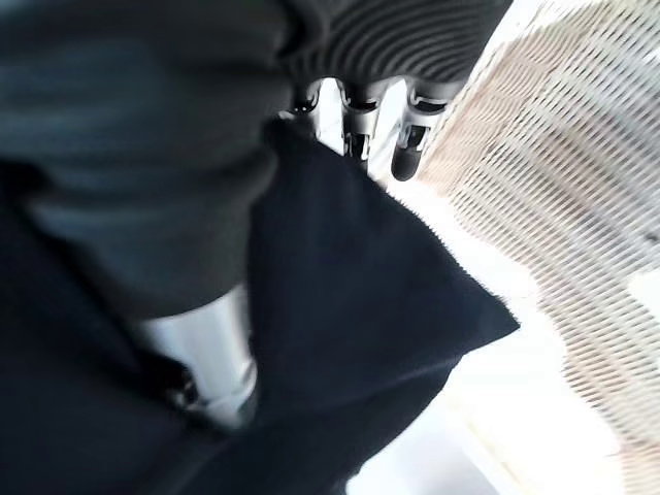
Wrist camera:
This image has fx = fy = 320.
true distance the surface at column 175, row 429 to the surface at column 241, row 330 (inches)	1.1
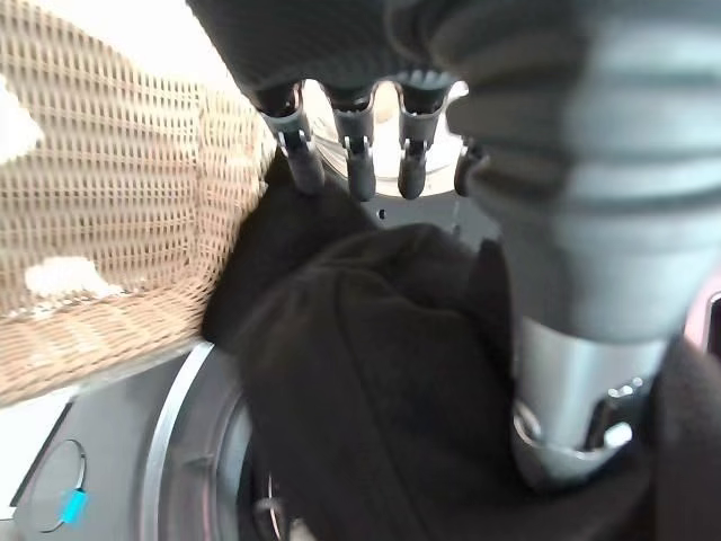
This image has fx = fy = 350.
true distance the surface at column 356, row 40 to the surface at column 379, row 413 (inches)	3.0
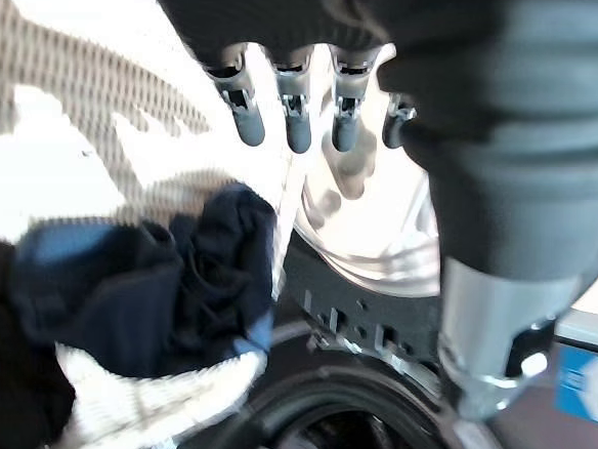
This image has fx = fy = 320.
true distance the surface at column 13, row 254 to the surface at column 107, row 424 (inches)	6.2
